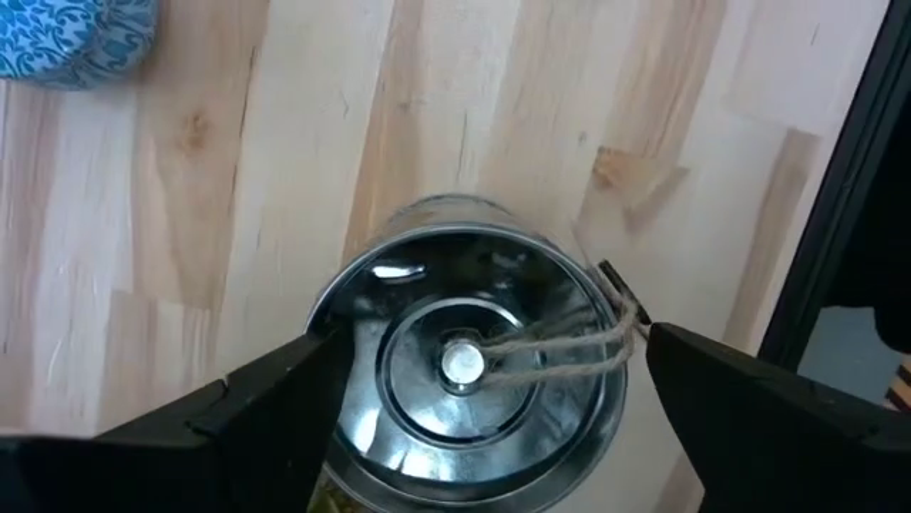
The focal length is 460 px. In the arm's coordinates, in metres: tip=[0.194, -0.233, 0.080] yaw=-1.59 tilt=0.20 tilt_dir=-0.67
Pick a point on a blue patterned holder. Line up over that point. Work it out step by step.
Blue patterned holder: at (74, 42)
Going straight down, the gripper lands at: (502, 341)
Offset right in the image ≈ -0.119 m
Offset up in the image ≈ 0.078 m
Image right, in the arm's axes = (cos(yaw), sin(yaw)) = (cos(-1.59), sin(-1.59)) = (-0.019, -1.000)
Image up, in the arm's axes = (-sin(yaw), cos(yaw)) = (1.000, -0.019)
Move = offset right * image right + offset up * image up = -0.119 * (-0.019, -1.000) + 0.078 * (1.000, -0.019) = (0.080, 0.118) m
Target = tip + move = (0.194, -0.233) + (0.080, 0.118) = (0.274, -0.115) m
Distance to move = sqrt(0.080^2 + 0.118^2) = 0.143 m
Lined up before the move (within 0.02 m)? 0.143 >= 0.02, so no
